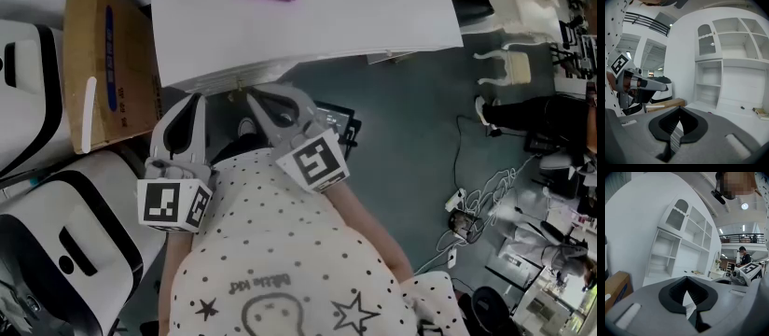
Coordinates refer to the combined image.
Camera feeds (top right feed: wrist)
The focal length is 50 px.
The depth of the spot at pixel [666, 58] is 4.7 ft.
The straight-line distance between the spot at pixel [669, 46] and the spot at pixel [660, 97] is 5.5 ft.
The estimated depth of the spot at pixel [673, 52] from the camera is 3.9 ft.
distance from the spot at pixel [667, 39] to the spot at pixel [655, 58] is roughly 6.2 ft
